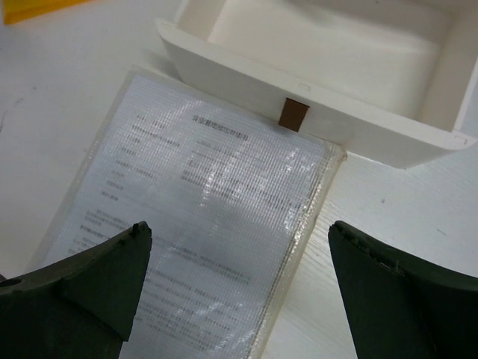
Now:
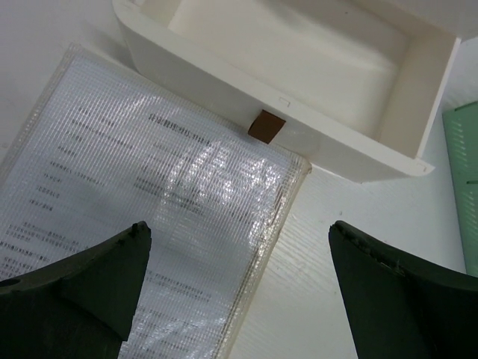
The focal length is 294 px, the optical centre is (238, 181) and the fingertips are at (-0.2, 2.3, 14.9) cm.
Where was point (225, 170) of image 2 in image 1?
[261, 160]
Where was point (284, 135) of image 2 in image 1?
[314, 123]
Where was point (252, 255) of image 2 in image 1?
[288, 240]
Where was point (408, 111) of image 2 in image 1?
[449, 86]
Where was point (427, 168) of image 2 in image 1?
[468, 141]
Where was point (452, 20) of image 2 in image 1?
out of view
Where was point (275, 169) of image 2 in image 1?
[308, 157]
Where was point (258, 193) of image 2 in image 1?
[293, 181]
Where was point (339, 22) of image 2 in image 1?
[368, 11]
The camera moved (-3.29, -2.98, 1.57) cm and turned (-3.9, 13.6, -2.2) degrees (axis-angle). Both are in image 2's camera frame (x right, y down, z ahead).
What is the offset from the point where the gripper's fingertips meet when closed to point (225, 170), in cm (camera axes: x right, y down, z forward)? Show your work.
Same point in image 1: (261, 160)
Lens distortion: small
With the camera's turn undone = (261, 160) rotated by (3.9, -13.6, 2.2) degrees = (192, 139)
Parallax in x = 192 - 225 = -33 px
Pixels from centre = 192 - 238 = -46 px
Depth = (focal length * move right - pixels from centre * move ahead) / parallax = (294 * (-3.29) - (-46) * 1.57) / (-33) = (-967.26 - (-72.22)) / (-33) = -895.04 / (-33) = 27.1 cm
Right of the camera = (x - centre x) * depth / focal length = (225 - 238) * 27.1 / 294 = -1.2 cm
Down from the camera = (y - centre y) * depth / focal length = (170 - 181) * 27.1 / 294 = -1.0 cm
From the fingertips = (right, down, depth) - fingertips = (-1.2, -1.0, 27.1) - (-0.2, 2.3, 14.9) = (-1.0, -3.3, 12.2) cm
Would closing now pinch that exact spot? no
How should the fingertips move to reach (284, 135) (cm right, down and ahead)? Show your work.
Same point in image 1: (314, 123)
Lens distortion: small
With the camera's turn undone = (314, 123) rotated by (3.9, -13.6, 2.2) degrees = (246, 106)
Parallax in x = 246 - 284 = -38 px
Pixels from centre = 246 - 238 = 8 px
Depth = (focal length * move right - pixels from centre * move ahead) / parallax = (294 * (-3.29) - 8 * 1.57) / (-38) = (-967.26 - 12.56) / (-38) = -979.82 / (-38) = 25.8 cm
Right of the camera = (x - centre x) * depth / focal length = (284 - 238) * 25.8 / 294 = 4.0 cm
Down from the camera = (y - centre y) * depth / focal length = (135 - 181) * 25.8 / 294 = -4.0 cm
From the fingertips = (right, down, depth) - fingertips = (4.0, -4.0, 25.8) - (-0.2, 2.3, 14.9) = (4.2, -6.3, 10.9) cm
Would closing now pinch that exact spot? no
